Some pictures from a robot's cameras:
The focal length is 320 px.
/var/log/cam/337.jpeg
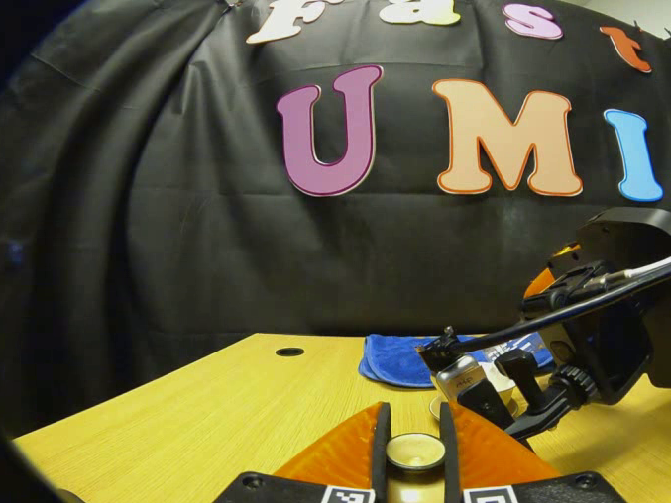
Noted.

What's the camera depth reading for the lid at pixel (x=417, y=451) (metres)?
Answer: 0.085 meters
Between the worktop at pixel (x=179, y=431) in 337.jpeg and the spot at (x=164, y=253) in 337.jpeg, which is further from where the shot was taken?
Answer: The spot at (x=164, y=253) in 337.jpeg
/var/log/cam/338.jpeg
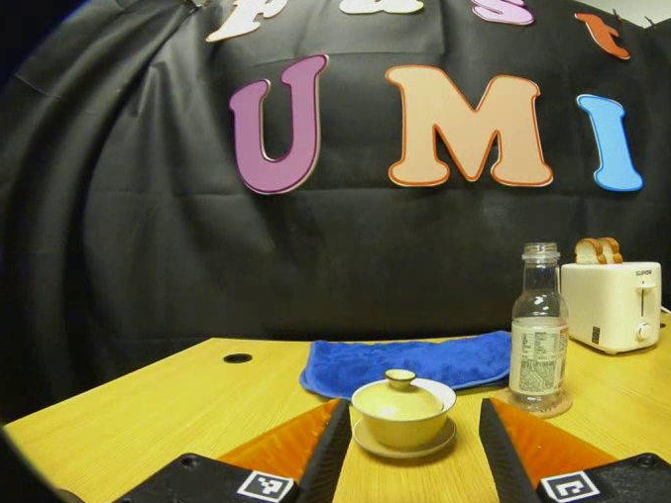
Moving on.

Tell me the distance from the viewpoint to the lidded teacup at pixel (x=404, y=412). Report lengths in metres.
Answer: 0.206 meters
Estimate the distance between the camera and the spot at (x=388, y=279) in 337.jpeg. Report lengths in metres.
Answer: 0.672 meters
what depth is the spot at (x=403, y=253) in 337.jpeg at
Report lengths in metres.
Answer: 0.661 meters
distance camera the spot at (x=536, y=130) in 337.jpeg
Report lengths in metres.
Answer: 0.583 meters
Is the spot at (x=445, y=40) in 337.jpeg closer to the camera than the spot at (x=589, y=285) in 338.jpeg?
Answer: No
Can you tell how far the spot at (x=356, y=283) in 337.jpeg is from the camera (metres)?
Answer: 0.690 meters
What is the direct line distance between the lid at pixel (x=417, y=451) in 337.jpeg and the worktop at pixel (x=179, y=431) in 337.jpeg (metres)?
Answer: 0.299 meters
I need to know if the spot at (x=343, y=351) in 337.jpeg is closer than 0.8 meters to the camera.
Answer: Yes
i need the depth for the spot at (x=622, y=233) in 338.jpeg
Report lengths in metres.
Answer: 0.501 meters
